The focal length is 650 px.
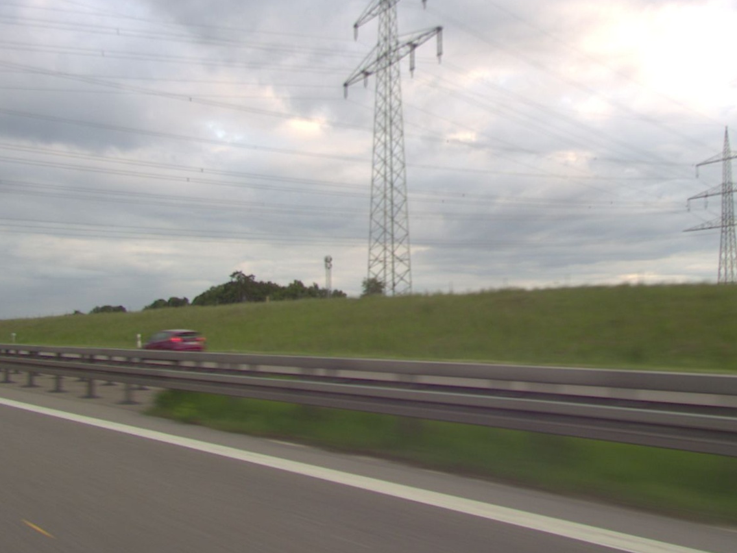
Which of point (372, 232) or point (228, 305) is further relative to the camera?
point (372, 232)

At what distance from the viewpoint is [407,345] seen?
3434 cm

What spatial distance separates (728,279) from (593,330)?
916 centimetres

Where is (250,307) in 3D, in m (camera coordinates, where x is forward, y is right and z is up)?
(61.78, -10.69, -2.82)

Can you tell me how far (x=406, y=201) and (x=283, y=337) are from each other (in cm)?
3754

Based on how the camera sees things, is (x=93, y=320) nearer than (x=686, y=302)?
No

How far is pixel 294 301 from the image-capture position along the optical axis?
194 ft

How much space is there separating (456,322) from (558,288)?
25.4ft

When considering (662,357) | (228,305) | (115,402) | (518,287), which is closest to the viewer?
(115,402)

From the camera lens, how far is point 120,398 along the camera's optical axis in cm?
1569

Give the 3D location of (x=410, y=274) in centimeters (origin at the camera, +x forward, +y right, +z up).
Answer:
(7644, 510, 25)

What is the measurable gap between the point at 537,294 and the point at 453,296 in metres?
6.75

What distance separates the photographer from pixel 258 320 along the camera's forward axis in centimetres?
5232

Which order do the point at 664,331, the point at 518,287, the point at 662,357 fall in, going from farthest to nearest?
the point at 518,287 → the point at 664,331 → the point at 662,357

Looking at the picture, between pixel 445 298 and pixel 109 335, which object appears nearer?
pixel 445 298

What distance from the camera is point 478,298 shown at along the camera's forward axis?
41693 millimetres

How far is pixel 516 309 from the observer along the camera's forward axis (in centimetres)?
3519

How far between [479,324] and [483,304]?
4.86 m

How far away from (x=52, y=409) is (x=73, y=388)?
21.3 feet

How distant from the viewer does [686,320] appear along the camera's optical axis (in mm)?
25929

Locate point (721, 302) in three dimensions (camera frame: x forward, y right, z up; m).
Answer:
(27.74, 16.07, -1.10)

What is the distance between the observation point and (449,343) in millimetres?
32269

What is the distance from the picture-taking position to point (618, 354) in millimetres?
24677
